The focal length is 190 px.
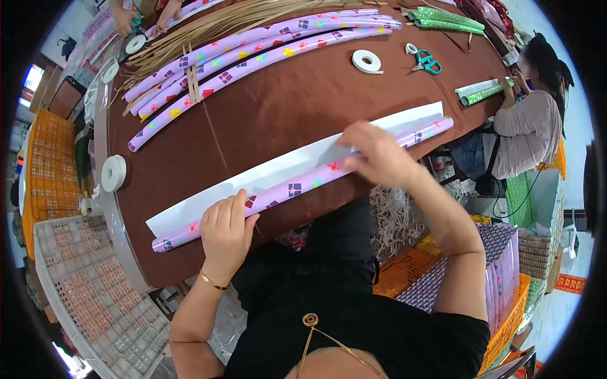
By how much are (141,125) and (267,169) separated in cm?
33.4

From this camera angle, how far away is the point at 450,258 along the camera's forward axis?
25.7cm

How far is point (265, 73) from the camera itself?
334 millimetres

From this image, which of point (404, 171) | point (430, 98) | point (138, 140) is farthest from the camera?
point (430, 98)

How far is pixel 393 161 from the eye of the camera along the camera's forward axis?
0.26 m

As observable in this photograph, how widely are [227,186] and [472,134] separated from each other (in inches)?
34.30

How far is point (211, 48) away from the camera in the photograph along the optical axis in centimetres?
27.7

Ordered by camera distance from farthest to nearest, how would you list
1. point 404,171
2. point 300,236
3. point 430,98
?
point 300,236
point 430,98
point 404,171

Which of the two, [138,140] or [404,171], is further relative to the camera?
[138,140]

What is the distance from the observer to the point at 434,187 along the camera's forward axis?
25.3cm

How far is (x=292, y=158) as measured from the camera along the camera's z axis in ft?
1.06

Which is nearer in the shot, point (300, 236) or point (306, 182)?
point (306, 182)

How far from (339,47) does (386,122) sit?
209mm

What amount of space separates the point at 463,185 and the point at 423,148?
130.4cm

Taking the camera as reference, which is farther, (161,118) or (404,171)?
(161,118)

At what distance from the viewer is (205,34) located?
0.31 metres

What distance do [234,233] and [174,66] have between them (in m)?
0.36

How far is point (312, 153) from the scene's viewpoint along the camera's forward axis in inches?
12.62

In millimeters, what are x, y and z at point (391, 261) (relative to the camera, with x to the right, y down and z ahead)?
(567, 471, 1097)

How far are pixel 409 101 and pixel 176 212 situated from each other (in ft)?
1.74

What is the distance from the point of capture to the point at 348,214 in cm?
53.5

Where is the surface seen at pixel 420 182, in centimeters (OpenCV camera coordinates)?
(17.7, -1.0, 25.4)

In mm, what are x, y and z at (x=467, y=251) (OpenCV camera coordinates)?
(280, 108, 229)
